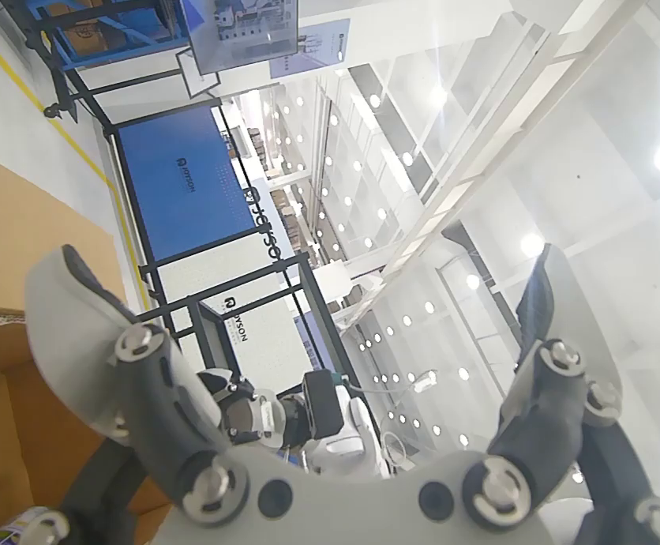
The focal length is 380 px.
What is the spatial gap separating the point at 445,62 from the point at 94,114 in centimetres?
408.7

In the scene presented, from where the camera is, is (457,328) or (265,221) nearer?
(265,221)

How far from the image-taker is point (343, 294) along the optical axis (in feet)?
20.209

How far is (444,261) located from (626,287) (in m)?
2.533

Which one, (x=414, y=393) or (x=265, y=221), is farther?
(x=414, y=393)

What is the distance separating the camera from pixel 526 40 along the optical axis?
3998 mm

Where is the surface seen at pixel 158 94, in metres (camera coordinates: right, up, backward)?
(-1.630, 1.676, -3.483)

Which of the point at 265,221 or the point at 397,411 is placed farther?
the point at 397,411

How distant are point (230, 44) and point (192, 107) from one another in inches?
52.49

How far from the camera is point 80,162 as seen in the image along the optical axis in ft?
9.112

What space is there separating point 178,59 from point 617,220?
487.3 cm

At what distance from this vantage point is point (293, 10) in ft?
8.274

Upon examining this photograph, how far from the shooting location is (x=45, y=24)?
2274 mm

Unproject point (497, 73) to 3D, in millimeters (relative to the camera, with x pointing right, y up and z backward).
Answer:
(2115, 2507, -4355)

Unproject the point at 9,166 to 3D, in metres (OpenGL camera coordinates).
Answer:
(-1.590, 0.520, -1.854)

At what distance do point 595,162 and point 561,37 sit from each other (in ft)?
5.070

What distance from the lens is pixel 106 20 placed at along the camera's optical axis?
102.89 inches

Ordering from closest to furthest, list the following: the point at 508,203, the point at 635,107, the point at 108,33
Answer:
the point at 108,33, the point at 635,107, the point at 508,203

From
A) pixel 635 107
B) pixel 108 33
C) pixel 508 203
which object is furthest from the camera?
pixel 508 203

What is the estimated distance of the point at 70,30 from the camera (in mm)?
2623

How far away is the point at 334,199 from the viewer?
642.0cm

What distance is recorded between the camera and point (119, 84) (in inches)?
122.83

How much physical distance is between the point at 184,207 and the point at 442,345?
15.054ft
